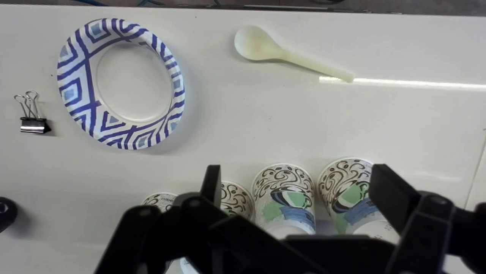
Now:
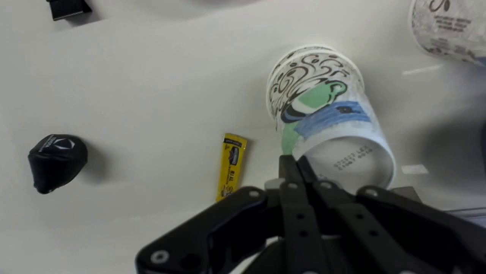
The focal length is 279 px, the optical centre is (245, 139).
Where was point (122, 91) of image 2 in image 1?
[57, 180]
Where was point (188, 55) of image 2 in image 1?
[110, 170]
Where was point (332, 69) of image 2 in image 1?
hidden
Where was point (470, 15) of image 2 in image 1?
[255, 208]
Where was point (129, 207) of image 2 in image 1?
[39, 262]
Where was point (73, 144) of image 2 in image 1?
[6, 208]
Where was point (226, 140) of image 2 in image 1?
hidden
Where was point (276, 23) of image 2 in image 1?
[170, 167]
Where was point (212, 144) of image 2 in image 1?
hidden
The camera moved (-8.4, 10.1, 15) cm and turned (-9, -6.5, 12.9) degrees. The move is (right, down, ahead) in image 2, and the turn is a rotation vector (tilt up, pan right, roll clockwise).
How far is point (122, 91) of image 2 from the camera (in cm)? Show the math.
Same point in image 1: (57, 180)
Lens distortion: small
With the camera's turn undone = (57, 180) rotated by (9, 6.5, -12.9) degrees = (111, 169)
Parallax in y = 169 - 91 = 78 px
Pixels from centre = 169 - 139 = 30 px
Depth = (focal length · move down - pixels from centre · move ahead) / parallax = (279 · 10.1 - 30 · 15) / 78 = (2817.9 - 450) / 78 = 2367.9 / 78 = 30.4 cm
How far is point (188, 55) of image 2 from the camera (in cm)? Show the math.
Same point in image 1: (110, 170)
Lens distortion: small
With the camera's turn undone = (110, 170) rotated by (9, 6.5, -12.9) degrees = (153, 150)
Parallax in y = 150 - 55 = 95 px
Pixels from centre = 150 - 139 = 11 px
Depth = (focal length · move down - pixels from centre · move ahead) / parallax = (279 · 10.1 - 11 · 15) / 95 = (2817.9 - 165) / 95 = 2652.9 / 95 = 27.9 cm
